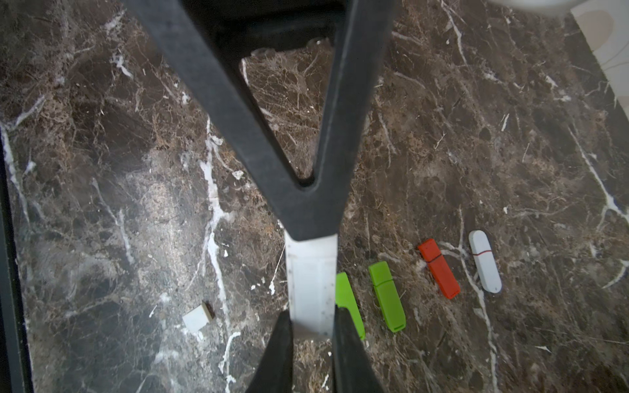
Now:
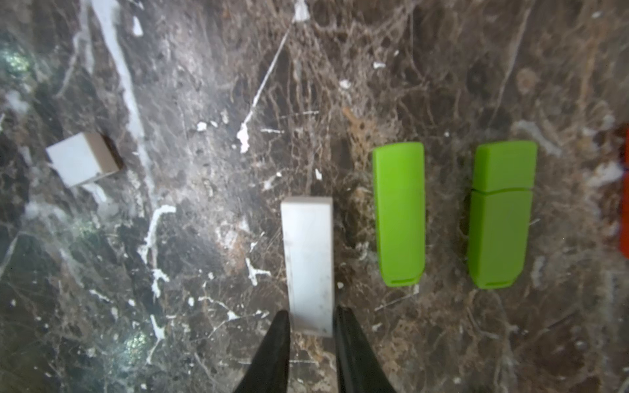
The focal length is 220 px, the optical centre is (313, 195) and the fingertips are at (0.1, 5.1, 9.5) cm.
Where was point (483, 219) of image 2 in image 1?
[380, 297]
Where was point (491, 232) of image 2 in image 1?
[385, 302]
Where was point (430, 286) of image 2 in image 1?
[373, 339]
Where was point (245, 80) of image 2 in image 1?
[271, 263]
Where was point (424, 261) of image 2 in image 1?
[364, 327]
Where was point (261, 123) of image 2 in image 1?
[279, 279]
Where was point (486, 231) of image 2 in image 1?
[383, 302]
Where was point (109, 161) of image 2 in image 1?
[209, 315]
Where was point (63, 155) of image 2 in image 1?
[189, 318]
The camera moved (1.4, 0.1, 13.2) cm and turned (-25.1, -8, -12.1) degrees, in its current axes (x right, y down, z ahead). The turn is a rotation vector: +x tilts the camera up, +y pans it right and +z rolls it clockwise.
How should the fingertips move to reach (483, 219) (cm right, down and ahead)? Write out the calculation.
In image 1: (380, 297)
Lens distortion: small
Corrected for the turn = (380, 297) rotated by (25.1, 8, 12.1) degrees = (394, 211)
Disparity in x = 394 − 483 = -89 px
Pixels from centre = 394 − 313 = 81 px
Depth = (focal length × move right − pixels from centre × move ahead) ÷ disparity = (220 × 1.4 − 81 × 13.2) ÷ (-89) = (308 − 1069.2) ÷ (-89) = -761.2 ÷ (-89) = 8.6 cm
Right of the camera = (x − centre x) × depth ÷ focal length = (483 − 313) × 8.6 ÷ 220 = 6.6 cm
Down from the camera = (y − centre y) × depth ÷ focal length = (219 − 195) × 8.6 ÷ 220 = 0.9 cm
From the fingertips = (right, down, depth) − fingertips = (6.6, 0.9, 8.6) − (0.1, 5.1, 9.5) = (6.5, -4.2, -0.9) cm
Between the fingers? no
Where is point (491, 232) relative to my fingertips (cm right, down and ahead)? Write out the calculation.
In image 1: (385, 302)
Lens distortion: small
Corrected for the turn = (385, 302) rotated by (25.1, 8, 12.1) degrees = (397, 216)
Disparity in x = 397 − 491 = -94 px
Pixels from centre = 397 − 313 = 84 px
Depth = (focal length × move right − pixels from centre × move ahead) ÷ disparity = (220 × 1.4 − 84 × 13.2) ÷ (-94) = (308 − 1108.8) ÷ (-94) = -800.8 ÷ (-94) = 8.5 cm
Right of the camera = (x − centre x) × depth ÷ focal length = (491 − 313) × 8.5 ÷ 220 = 6.9 cm
Down from the camera = (y − centre y) × depth ÷ focal length = (232 − 195) × 8.5 ÷ 220 = 1.4 cm
From the fingertips = (right, down, depth) − fingertips = (6.9, 1.4, 8.5) − (0.1, 5.1, 9.5) = (6.8, -3.7, -1.0) cm
Between the fingers? no
